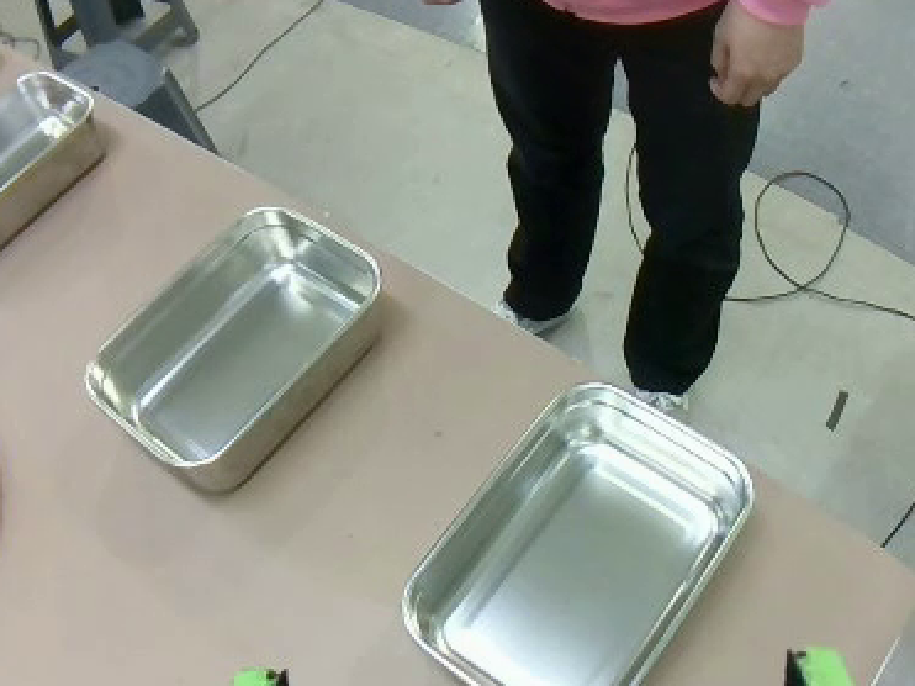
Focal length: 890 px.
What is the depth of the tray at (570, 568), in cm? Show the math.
Actual span: about 13.1 cm
Edge pixels: (484, 486), (679, 625)
Apparent span = sqrt((679 - 484)^2 + (625 - 486)^2) = 239 px
Depth = focal length * actual span / apparent span = 890 * 13.1 / 239 = 48.8 cm
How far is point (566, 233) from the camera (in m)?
1.417
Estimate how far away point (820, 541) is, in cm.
51.4
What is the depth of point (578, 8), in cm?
82.0
